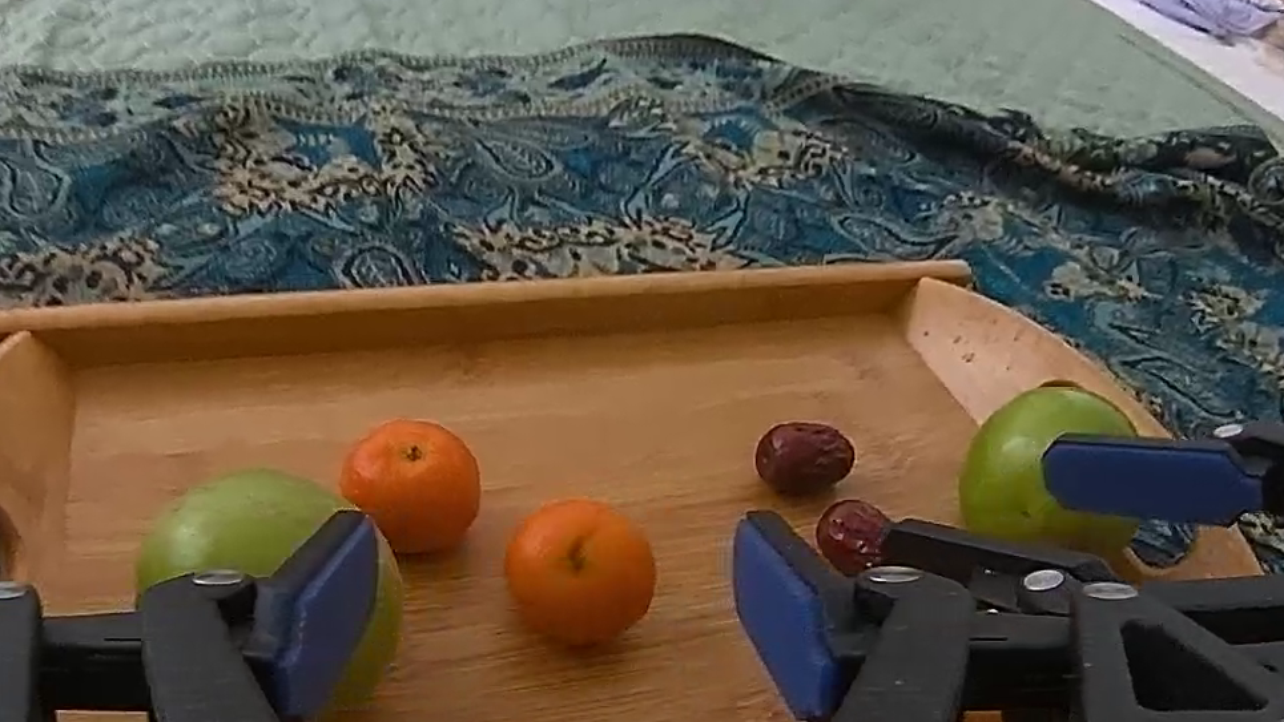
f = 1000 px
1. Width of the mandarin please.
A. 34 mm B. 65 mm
A
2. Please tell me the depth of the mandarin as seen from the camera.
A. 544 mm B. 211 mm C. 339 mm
B
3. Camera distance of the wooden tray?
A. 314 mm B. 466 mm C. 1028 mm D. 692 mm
A
